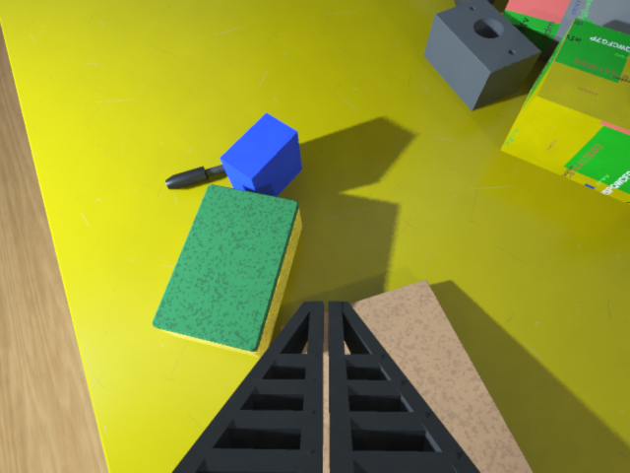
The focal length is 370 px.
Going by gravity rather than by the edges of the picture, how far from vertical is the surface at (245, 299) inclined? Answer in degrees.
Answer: 90
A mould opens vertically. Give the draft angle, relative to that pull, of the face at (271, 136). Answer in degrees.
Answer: 90
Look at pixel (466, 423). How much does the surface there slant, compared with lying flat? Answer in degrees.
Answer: 13
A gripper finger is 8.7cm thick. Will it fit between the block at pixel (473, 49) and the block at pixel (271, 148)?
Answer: yes
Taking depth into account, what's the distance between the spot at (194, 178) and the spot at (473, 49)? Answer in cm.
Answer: 24.9
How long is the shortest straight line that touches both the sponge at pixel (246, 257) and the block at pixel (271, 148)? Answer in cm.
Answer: 0.4
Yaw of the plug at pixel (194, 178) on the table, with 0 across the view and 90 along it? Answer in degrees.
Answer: 19
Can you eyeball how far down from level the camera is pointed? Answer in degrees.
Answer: 66
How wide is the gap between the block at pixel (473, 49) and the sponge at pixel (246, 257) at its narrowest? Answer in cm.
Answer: 18.5
